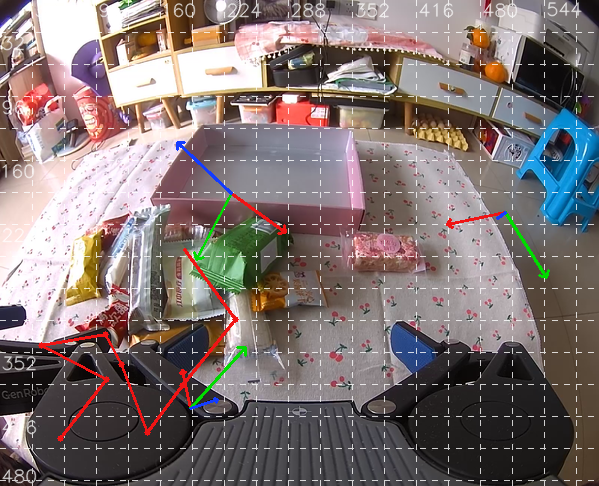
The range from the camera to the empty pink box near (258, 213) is 29.7 cm.
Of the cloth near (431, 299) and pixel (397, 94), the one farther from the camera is pixel (397, 94).
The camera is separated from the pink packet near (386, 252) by 27.4 cm.
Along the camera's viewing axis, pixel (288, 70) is 88.2 cm out.
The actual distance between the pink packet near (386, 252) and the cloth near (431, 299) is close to 6.9 cm.
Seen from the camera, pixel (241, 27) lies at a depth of 83.1 cm.
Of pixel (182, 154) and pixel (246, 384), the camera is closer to pixel (246, 384).
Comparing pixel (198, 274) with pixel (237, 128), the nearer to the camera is pixel (198, 274).
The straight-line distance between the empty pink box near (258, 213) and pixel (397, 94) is 96.3 cm.
